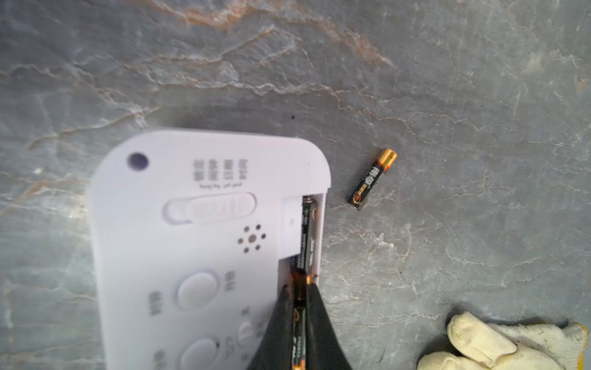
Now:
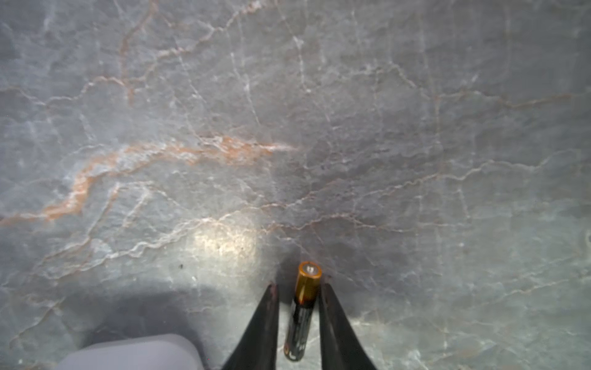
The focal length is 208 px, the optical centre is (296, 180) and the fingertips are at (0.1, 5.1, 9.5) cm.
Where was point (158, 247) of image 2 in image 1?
[282, 94]
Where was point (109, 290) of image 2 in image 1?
[216, 116]
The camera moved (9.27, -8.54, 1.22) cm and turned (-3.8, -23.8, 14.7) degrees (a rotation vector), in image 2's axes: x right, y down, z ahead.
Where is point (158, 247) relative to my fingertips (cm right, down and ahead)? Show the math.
Same point in image 1: (282, 94)
Lens distortion: small
With the camera's turn undone = (282, 94) rotated by (3.8, 23.8, -14.7) degrees = (346, 69)
Parallax in x = 346 - 158 = 188 px
Pixels from centre = 346 - 296 = 50 px
Depth = (focal length * move right - pixels from centre * move ahead) / parallax = (208 * 9.27 - 50 * 1.22) / 188 = (1928.16 - 61) / 188 = 1867.16 / 188 = 9.9 cm
Right of the camera: about -6.7 cm
Down from the camera: about 3.0 cm
From the fingertips = (right, down, depth) - fingertips = (-6.7, 3.0, 9.9) - (0.1, 5.1, 9.5) = (-6.8, -2.1, 0.4) cm
Would the fingertips close on that exact spot? no
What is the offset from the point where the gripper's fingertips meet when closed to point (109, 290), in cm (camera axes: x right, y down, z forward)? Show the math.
Same point in image 1: (216, 116)
Lens distortion: small
With the camera's turn undone = (216, 116) rotated by (3.8, 23.8, -14.7) degrees = (290, 117)
Parallax in x = 290 - 109 = 181 px
Pixels from centre = 290 - 296 = -6 px
Depth = (focal length * move right - pixels from centre * move ahead) / parallax = (208 * 9.27 - (-6) * 1.22) / 181 = (1928.16 - (-7.32)) / 181 = 1935.48 / 181 = 10.7 cm
Right of the camera: about -9.7 cm
Down from the camera: about 5.3 cm
From the fingertips = (right, down, depth) - fingertips = (-9.7, 5.3, 10.7) - (0.1, 5.1, 9.5) = (-9.8, 0.2, 1.2) cm
Would the fingertips close on that exact spot? no
